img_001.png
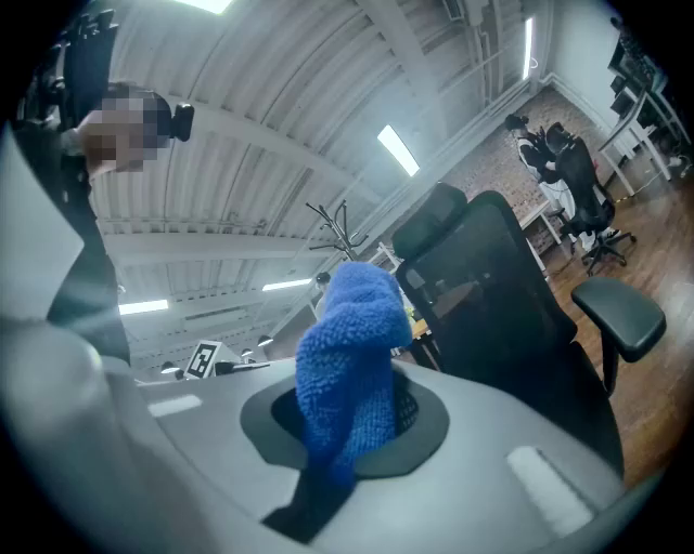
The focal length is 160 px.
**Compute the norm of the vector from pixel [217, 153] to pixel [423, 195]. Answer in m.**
Approximately 3.23 m.

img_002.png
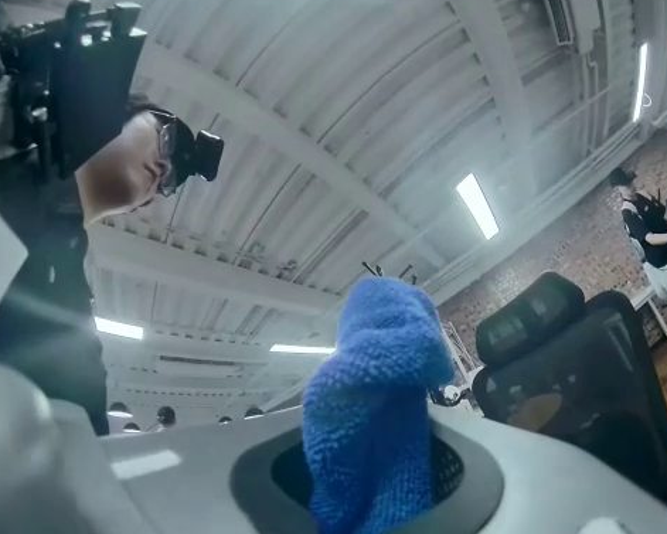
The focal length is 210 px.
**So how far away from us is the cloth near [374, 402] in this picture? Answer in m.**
Approximately 0.06 m.

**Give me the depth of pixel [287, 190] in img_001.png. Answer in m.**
Approximately 2.03 m.

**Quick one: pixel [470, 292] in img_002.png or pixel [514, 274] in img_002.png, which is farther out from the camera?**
Pixel [470, 292] in img_002.png.

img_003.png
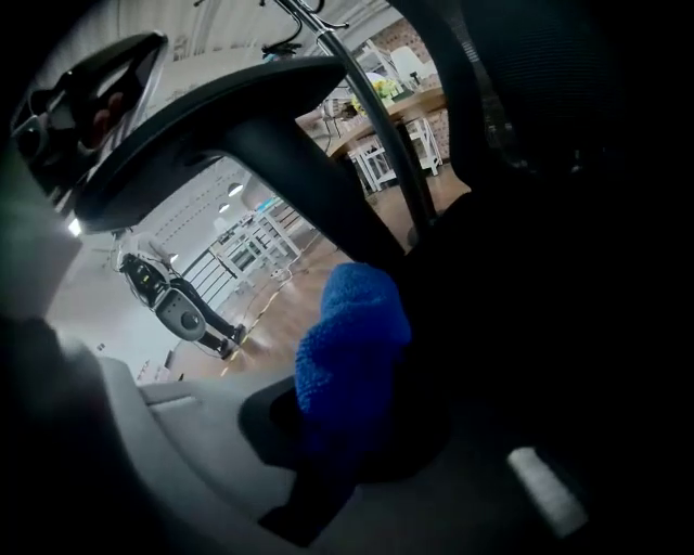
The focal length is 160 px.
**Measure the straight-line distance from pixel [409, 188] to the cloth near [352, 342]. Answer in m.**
Approximately 0.44 m.

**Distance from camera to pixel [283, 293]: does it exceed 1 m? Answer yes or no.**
Yes.

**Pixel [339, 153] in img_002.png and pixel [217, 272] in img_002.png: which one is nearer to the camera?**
Pixel [339, 153] in img_002.png.

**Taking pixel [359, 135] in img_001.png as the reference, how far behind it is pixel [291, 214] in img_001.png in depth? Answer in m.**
Approximately 0.65 m.

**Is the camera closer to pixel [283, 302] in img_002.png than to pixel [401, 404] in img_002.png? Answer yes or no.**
No.

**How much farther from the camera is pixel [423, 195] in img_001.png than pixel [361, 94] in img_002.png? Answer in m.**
1.40 m.

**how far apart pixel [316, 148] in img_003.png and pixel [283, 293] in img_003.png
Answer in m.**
Approximately 1.54 m.

